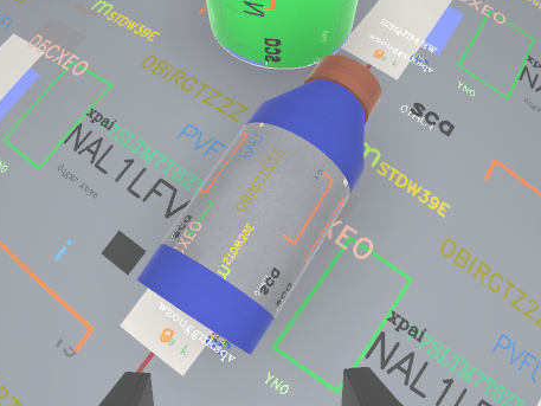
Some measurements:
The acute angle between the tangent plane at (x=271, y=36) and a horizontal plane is 90°.
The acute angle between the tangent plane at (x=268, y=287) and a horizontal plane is 48°.
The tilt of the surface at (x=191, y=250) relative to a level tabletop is 20°.
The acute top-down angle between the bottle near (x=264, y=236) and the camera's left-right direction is 58°.
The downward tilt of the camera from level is 70°.
